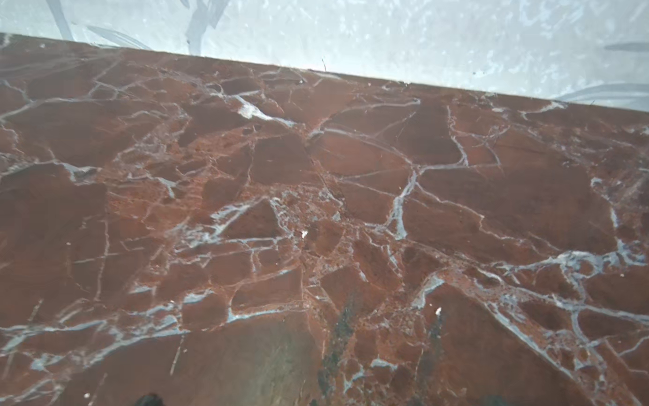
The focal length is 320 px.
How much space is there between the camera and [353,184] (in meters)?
0.271

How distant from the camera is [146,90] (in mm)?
364

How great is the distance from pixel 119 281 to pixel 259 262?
9.0cm

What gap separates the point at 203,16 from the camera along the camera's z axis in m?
0.431

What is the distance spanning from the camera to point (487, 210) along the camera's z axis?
0.255 meters

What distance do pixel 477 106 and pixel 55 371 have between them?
0.412 meters

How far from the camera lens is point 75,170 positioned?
27.2cm

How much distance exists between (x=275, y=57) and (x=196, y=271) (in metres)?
0.322

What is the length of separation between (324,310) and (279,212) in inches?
3.31

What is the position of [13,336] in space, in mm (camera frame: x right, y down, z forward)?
(-181, 73, 176)

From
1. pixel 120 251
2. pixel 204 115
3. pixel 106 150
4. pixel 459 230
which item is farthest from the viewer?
pixel 204 115

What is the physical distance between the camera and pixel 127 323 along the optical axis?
18.3cm

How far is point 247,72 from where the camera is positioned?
39.7 cm

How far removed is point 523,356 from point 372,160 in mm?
178

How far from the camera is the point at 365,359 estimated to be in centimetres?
17.4

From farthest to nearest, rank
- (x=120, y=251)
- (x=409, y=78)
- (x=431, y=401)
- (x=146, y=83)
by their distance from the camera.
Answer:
(x=409, y=78)
(x=146, y=83)
(x=120, y=251)
(x=431, y=401)

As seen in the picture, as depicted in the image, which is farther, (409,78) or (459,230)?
(409,78)

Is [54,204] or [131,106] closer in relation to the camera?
[54,204]

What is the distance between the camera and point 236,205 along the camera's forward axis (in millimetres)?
250

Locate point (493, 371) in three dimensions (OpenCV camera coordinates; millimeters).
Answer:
(94, 88, 173)

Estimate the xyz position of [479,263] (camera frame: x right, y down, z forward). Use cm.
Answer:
(10.8, 4.0, 22.1)

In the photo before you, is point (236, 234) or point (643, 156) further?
point (643, 156)

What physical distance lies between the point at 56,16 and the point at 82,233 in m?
0.420
